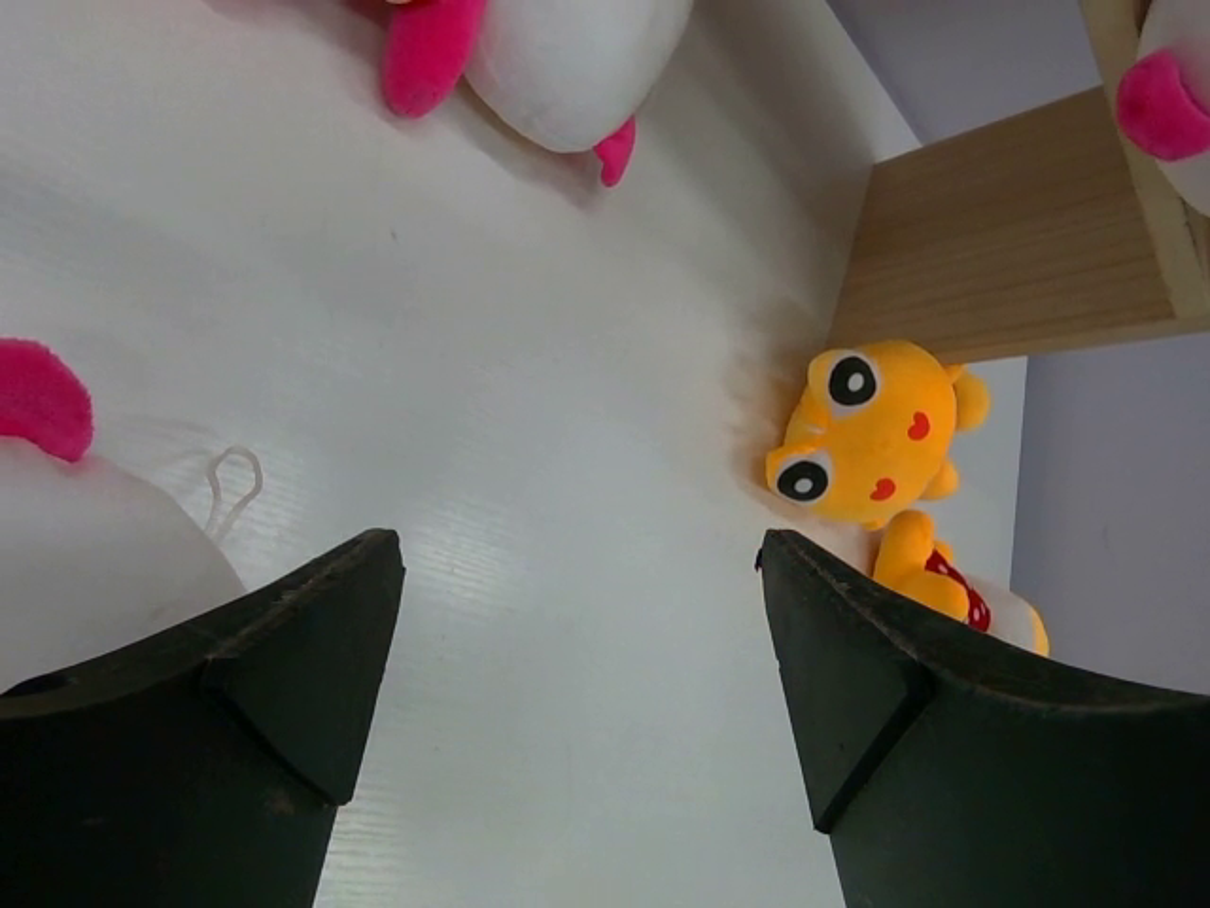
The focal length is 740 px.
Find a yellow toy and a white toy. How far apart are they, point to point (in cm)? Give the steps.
Yellow toy: pixel (876, 420), depth ≈ 40.9 cm
White toy: pixel (1165, 86), depth ≈ 23.7 cm
Offset across the image ≈ 10.3 cm
Depth offset = 40.9 - 23.7 = 17.2 cm
Total distance = √(offset across the image² + depth offset²) = √(10.3² + 17.2²) = 20.0 cm
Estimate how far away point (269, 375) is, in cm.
25.2
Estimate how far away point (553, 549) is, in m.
0.336
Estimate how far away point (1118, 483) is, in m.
0.762
